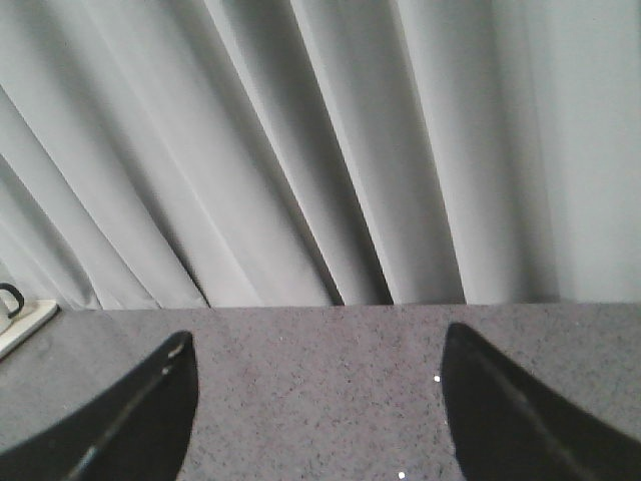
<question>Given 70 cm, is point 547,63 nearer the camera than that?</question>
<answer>yes</answer>
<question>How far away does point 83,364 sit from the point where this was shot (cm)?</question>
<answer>67.1</answer>
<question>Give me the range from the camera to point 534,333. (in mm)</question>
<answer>439</answer>
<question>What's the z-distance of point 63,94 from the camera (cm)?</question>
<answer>57.2</answer>
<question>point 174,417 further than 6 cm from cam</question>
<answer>yes</answer>
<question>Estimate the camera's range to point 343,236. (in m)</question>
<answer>0.546</answer>
